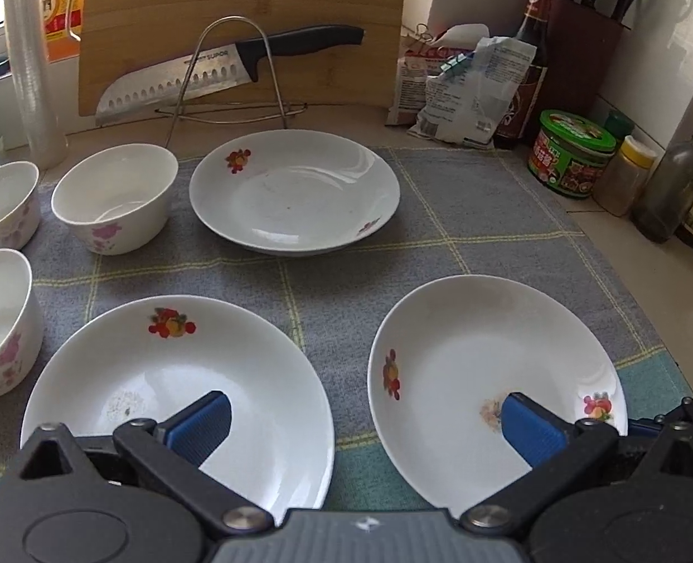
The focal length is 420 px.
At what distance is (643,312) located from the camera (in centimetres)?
33.9

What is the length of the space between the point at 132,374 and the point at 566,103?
0.597 meters

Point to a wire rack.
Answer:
[238,73]

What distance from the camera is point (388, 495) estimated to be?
0.704ft

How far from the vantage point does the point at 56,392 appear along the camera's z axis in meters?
0.200

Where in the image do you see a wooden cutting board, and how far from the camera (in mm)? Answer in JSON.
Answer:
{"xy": [244, 6], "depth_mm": 357}

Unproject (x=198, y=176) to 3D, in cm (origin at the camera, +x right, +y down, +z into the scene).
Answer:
(-13.1, -9.2, 34.3)

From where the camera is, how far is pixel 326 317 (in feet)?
0.971

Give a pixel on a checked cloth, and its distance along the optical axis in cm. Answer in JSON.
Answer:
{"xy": [350, 280], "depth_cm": 32.3}

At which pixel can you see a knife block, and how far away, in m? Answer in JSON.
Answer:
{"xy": [590, 45], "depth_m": 0.419}

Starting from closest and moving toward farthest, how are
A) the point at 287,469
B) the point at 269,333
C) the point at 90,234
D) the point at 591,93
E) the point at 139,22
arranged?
1. the point at 287,469
2. the point at 269,333
3. the point at 90,234
4. the point at 139,22
5. the point at 591,93

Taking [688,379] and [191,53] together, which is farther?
[191,53]

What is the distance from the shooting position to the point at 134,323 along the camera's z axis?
0.795 feet

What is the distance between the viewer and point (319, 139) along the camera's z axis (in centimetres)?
40.9

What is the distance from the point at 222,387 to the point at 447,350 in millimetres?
153

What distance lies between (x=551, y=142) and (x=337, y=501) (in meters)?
0.450

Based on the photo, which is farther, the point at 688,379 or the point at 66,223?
the point at 688,379

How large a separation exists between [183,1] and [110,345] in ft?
1.156

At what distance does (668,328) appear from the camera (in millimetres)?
333

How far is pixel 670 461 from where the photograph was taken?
0.066 meters

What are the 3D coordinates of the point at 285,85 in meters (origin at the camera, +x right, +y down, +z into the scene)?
(-0.067, -0.210, 0.406)
